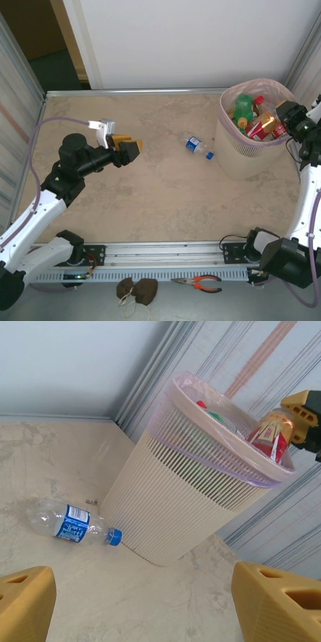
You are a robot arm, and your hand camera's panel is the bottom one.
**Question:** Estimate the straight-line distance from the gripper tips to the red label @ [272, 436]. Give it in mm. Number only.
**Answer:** 370

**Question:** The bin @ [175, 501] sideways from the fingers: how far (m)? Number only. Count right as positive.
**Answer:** 0.06

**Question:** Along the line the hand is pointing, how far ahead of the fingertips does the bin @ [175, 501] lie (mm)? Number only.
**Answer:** 301

